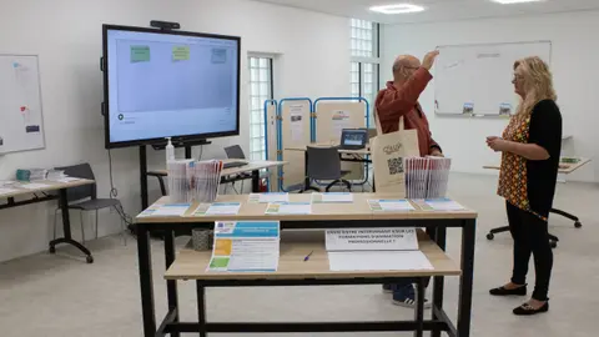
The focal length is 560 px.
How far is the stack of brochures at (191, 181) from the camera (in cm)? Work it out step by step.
Edges: (167, 181), (220, 181)
Real size ≈ 24.1 cm
Size in the image = 220 - 167 = 53 px
Distance from the camera = focal length · real size / size in the image = 560 · 24.1 / 53 = 254.6 cm
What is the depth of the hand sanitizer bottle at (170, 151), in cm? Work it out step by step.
Edges: (169, 137), (170, 161)
Real size ≈ 13.0 cm
Size in the image = √((170 - 169)² + (161 - 137)²) = 24 px
Distance from the camera = focal length · real size / size in the image = 560 · 13.0 / 24 = 303.3 cm
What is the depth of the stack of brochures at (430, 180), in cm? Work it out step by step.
Edges: (404, 176), (448, 176)
Real size ≈ 19.8 cm
Size in the image = 448 - 404 = 44 px
Distance from the camera = focal length · real size / size in the image = 560 · 19.8 / 44 = 252.0 cm
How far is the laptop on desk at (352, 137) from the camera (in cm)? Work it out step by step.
Edges: (340, 139), (368, 139)
Real size ≈ 35.4 cm
Size in the image = 368 - 340 = 28 px
Distance from the camera = focal length · real size / size in the image = 560 · 35.4 / 28 = 708.0 cm
